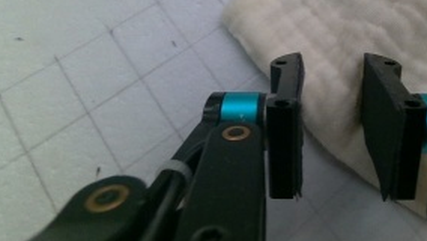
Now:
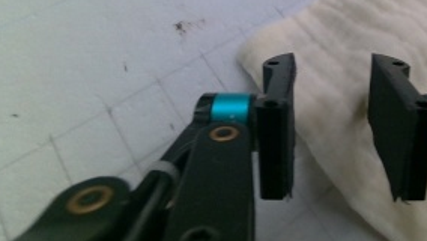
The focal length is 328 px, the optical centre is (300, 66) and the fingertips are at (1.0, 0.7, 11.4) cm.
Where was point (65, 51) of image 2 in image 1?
out of view
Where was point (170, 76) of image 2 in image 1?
out of view
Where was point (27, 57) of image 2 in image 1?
out of view
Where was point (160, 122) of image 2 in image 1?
[161, 40]
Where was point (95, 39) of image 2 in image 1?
out of view
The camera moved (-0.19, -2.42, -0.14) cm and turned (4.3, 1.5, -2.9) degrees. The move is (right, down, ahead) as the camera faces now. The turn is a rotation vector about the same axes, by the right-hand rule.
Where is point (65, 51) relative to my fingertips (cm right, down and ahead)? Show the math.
Match in image 1: out of view, so can't triangulate
Depth by eye ≈ 13.0 cm
Right of the camera ≈ -9.5 cm
Down from the camera ≈ -0.6 cm
From the fingertips = (right, down, depth) - fingertips = (-9.5, -0.6, 13.0) - (1.0, 0.7, 11.4) = (-10.5, -1.3, 1.6) cm
If I closed now, would that point be between the fingertips? no
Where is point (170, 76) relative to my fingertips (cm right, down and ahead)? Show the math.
Match in image 1: out of view, so can't triangulate
Depth by eye ≈ 13.0 cm
Right of the camera = (x - centre x) * depth / focal length = (170 - 300) * 13.0 / 328 = -5.2 cm
Down from the camera = (y - centre y) * depth / focal length = (76 - 66) * 13.0 / 328 = 0.4 cm
From the fingertips = (right, down, depth) - fingertips = (-5.2, 0.4, 13.0) - (1.0, 0.7, 11.4) = (-6.2, -0.3, 1.6) cm
If I closed now, would that point be between the fingertips? no
